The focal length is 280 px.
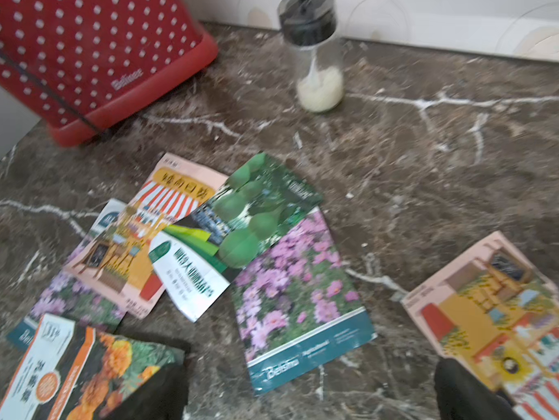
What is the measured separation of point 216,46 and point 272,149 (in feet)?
0.733

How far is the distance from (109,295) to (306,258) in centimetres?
21.3

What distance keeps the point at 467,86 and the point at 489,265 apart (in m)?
0.220

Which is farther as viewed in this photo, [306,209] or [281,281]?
[306,209]

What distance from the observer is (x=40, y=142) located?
50.1 cm

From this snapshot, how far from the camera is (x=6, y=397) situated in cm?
29.3

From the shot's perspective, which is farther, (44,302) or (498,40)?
(498,40)

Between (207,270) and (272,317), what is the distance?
0.258 feet

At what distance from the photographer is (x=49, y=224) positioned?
403mm

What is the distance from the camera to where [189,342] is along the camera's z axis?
276mm

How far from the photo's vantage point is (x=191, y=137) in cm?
41.2

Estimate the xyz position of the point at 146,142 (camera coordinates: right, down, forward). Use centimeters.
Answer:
(-19.2, -9.1, 43.1)

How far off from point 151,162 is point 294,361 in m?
0.318

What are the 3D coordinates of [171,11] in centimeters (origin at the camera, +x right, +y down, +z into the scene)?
(-14.4, -25.2, 40.1)

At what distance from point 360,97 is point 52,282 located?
1.379 feet

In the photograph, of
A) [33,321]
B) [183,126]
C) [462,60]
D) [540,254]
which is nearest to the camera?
[540,254]

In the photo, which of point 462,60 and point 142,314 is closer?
point 142,314

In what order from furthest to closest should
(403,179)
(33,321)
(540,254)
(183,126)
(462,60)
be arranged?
1. (183,126)
2. (462,60)
3. (33,321)
4. (403,179)
5. (540,254)

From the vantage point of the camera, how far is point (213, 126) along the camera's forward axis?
41.2 cm

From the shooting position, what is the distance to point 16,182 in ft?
1.530

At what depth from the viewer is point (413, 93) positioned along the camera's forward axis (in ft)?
1.114

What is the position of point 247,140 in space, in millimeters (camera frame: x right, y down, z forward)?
(-40, -86, 380)

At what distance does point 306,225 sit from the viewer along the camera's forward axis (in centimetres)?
29.0
